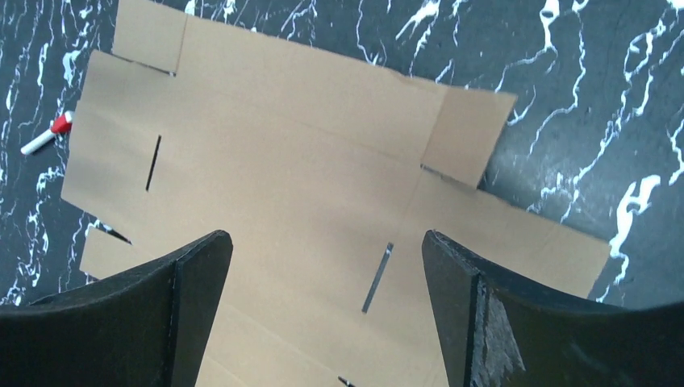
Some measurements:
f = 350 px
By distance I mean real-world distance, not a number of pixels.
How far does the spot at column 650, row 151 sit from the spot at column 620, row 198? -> 31 millimeters.
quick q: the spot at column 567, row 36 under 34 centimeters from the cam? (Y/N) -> Y.
